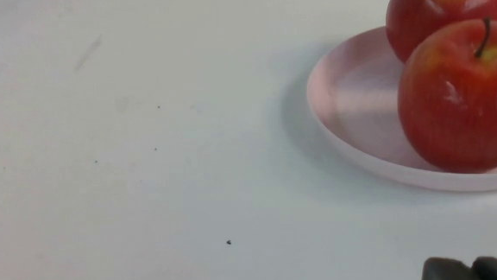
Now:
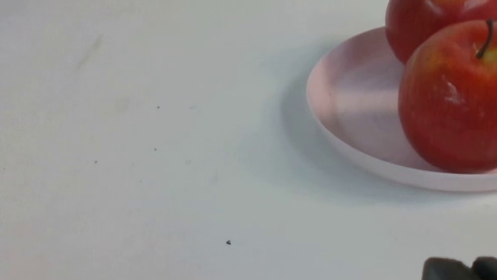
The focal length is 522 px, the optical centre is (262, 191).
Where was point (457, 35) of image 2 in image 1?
[456, 34]
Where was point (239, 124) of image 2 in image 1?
[239, 125]
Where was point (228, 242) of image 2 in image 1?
[228, 242]
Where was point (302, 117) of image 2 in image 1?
[302, 118]
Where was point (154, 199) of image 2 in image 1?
[155, 199]
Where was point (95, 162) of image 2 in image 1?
[96, 162]
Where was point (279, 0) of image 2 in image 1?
[280, 1]
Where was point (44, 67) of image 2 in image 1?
[46, 69]
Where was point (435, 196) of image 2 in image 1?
[435, 195]
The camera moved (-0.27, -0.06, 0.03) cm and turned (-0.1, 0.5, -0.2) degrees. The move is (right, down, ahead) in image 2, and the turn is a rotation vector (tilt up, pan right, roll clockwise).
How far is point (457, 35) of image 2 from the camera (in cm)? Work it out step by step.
Same point in image 1: (456, 34)
Lens distortion: small
With the camera's turn undone = (456, 34) rotated by (0.1, -0.5, 0.2) degrees = (451, 34)
Shift in x = 451 − 457 = -6 px, too small to triangulate
Estimated depth ≈ 28.4 cm
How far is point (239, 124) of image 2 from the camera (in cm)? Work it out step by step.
Same point in image 1: (239, 125)
Lens distortion: small
With the camera's turn undone = (239, 125) rotated by (0.1, -0.5, 0.2) degrees = (235, 124)
Shift in x = 235 − 239 = -4 px, too small to triangulate
Estimated depth ≈ 36.7 cm
